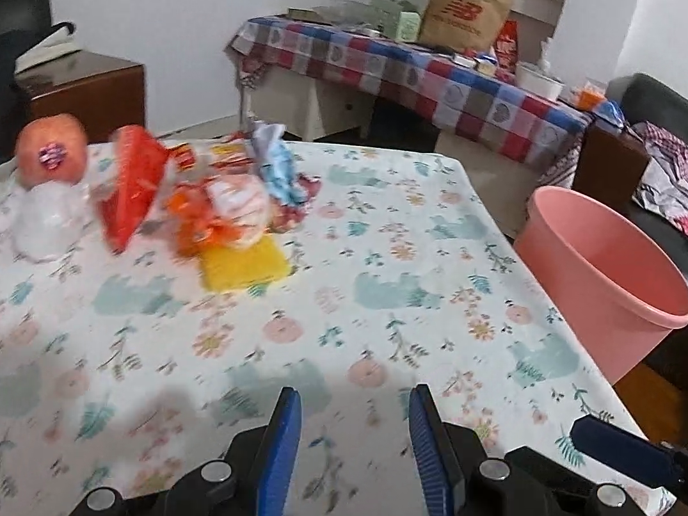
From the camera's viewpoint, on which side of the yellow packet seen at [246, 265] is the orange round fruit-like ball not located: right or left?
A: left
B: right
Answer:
B
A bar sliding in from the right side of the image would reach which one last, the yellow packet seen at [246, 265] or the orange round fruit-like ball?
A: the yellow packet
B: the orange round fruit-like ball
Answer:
B
